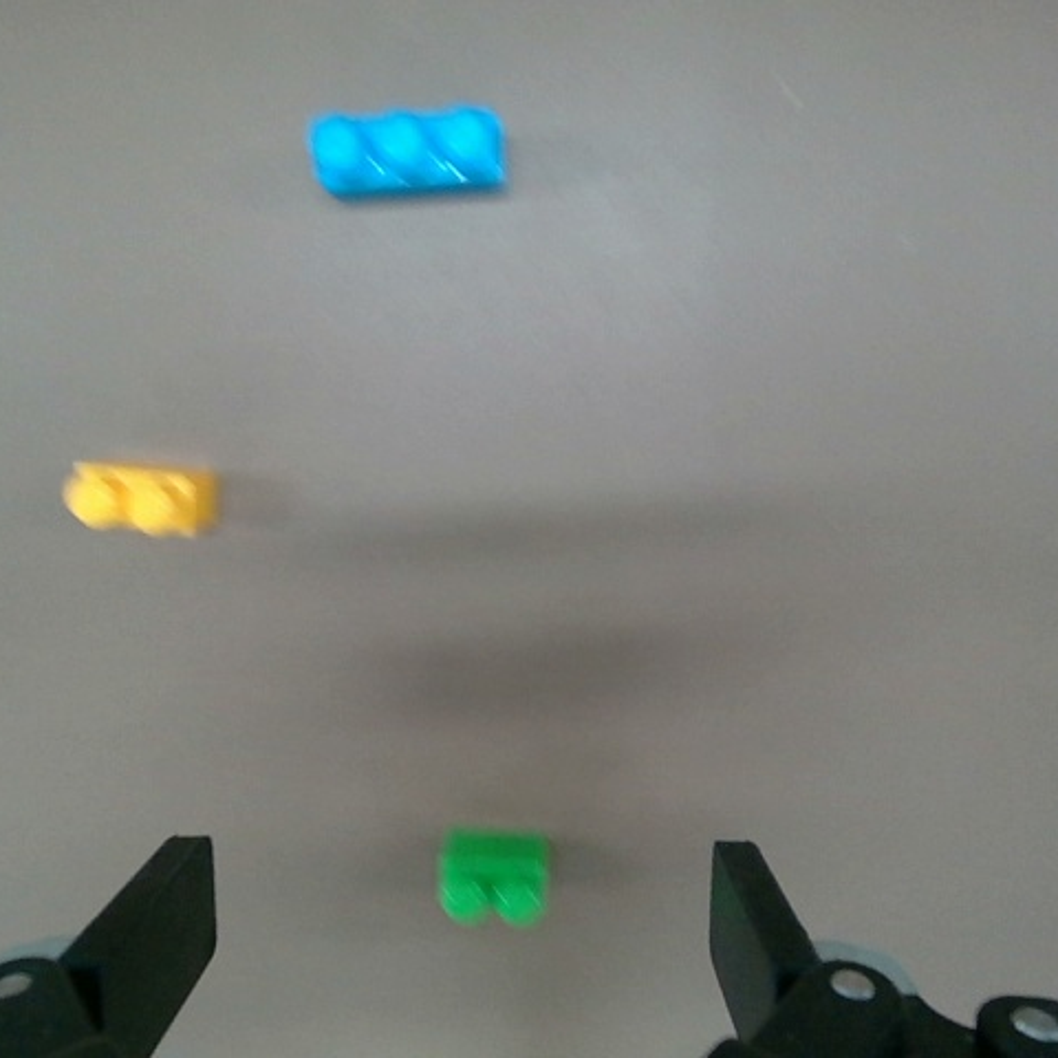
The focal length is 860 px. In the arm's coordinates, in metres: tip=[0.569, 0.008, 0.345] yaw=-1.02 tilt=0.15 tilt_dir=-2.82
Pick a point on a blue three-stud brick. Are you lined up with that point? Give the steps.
Blue three-stud brick: pixel (397, 153)
Where the gripper would land: (522, 505)
Offset right in the image ~ -0.058 m
Offset up in the image ~ 0.187 m
Image right, in the arm's axes = (cos(yaw), sin(yaw)) = (cos(-1.02), sin(-1.02)) = (0.523, -0.852)
Image up, in the arm's axes = (-sin(yaw), cos(yaw)) = (0.852, 0.523)
Move = offset right * image right + offset up * image up = -0.058 * (0.523, -0.852) + 0.187 * (0.852, 0.523) = (0.129, 0.147) m
Goal = tip + move = (0.569, 0.008) + (0.129, 0.147) = (0.698, 0.155) m
Length of the move = sqrt(0.129**2 + 0.147**2) = 0.196 m
Lined up (within 0.02 m)? 0.196 >= 0.02, so no
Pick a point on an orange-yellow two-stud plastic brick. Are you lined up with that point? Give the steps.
Orange-yellow two-stud plastic brick: pixel (157, 501)
Where the gripper would land: (522, 505)
Offset right in the image ~ -0.193 m
Offset up in the image ~ 0.016 m
Image right, in the arm's axes = (cos(yaw), sin(yaw)) = (cos(-1.02), sin(-1.02)) = (0.523, -0.852)
Image up, in the arm's axes = (-sin(yaw), cos(yaw)) = (0.852, 0.523)
Move = offset right * image right + offset up * image up = -0.193 * (0.523, -0.852) + 0.016 * (0.852, 0.523) = (-0.087, 0.173) m
Goal = tip + move = (0.569, 0.008) + (-0.087, 0.173) = (0.482, 0.181) m
Length of the move = sqrt((-0.087)**2 + 0.173**2) = 0.194 m
Lined up (within 0.02 m)? 0.194 >= 0.02, so no
